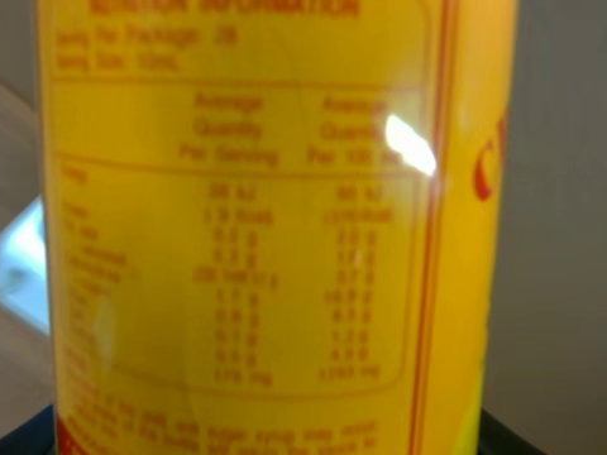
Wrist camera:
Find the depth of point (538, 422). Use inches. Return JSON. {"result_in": 17.2}
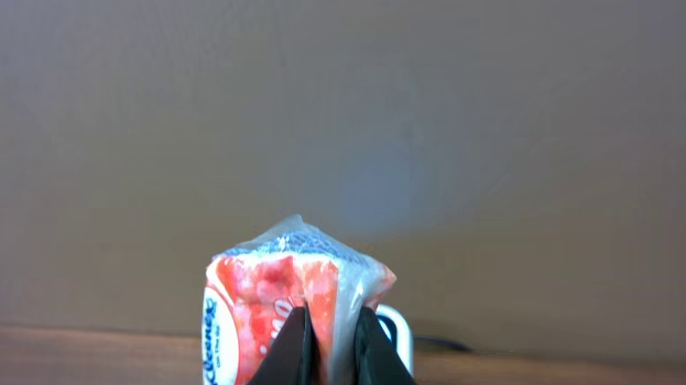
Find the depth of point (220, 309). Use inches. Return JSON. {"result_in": 4.4}
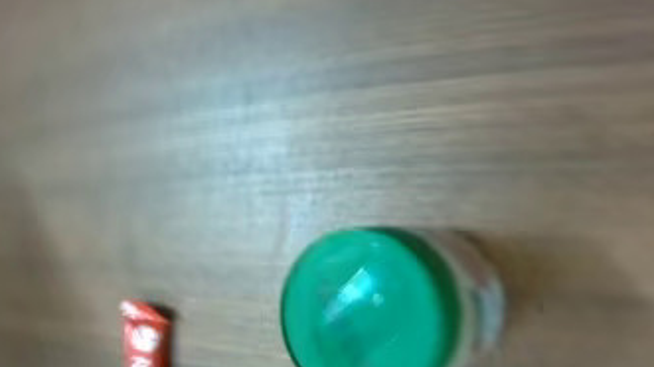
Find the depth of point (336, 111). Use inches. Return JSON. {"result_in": 13.3}
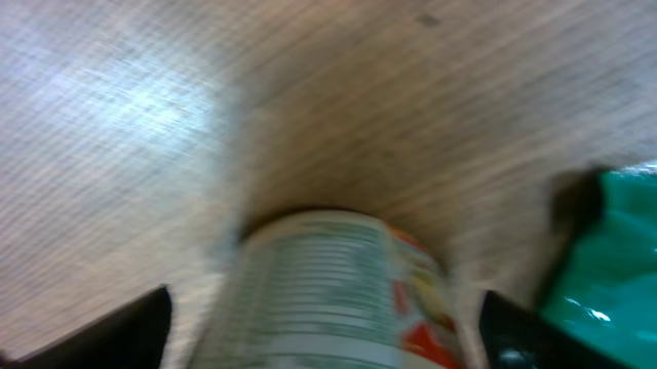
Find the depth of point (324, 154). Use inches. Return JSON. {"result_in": 3.5}
